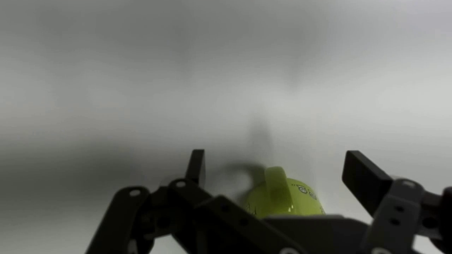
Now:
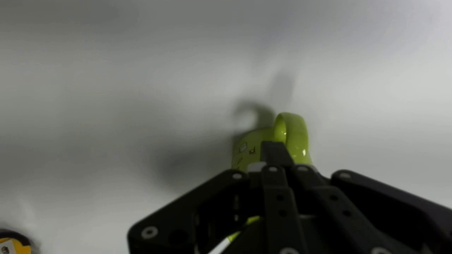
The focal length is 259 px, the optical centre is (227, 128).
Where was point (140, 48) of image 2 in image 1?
[128, 154]
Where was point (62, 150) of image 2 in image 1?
out of view
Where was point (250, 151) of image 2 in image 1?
[251, 213]
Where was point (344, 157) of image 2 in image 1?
hidden
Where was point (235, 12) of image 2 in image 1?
[191, 98]
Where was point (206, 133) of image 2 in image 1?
hidden
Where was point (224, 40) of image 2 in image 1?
[193, 123]
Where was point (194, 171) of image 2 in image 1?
hidden
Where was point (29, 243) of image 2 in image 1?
out of view
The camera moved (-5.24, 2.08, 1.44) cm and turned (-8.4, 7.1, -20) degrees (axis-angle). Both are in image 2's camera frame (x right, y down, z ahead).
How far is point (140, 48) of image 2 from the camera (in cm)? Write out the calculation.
Same point in image 1: (128, 154)
Lens distortion: small
Corrected for the turn = (128, 154) rotated by (8.4, -7.1, 20) degrees = (93, 74)
Disparity in x = 93 - 140 = -47 px
Pixels from centre = 93 - 227 = -134 px
Depth = (focal length * move right - pixels from centre * move ahead) / disparity = (259 * (-5.24) - (-134) * 1.44) / (-47) = (-1357.16 - (-192.96)) / (-47) = -1164.2 / (-47) = 24.8 cm
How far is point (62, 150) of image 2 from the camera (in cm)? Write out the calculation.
Same point in image 1: out of view, so can't triangulate
Depth ≈ 31.0 cm
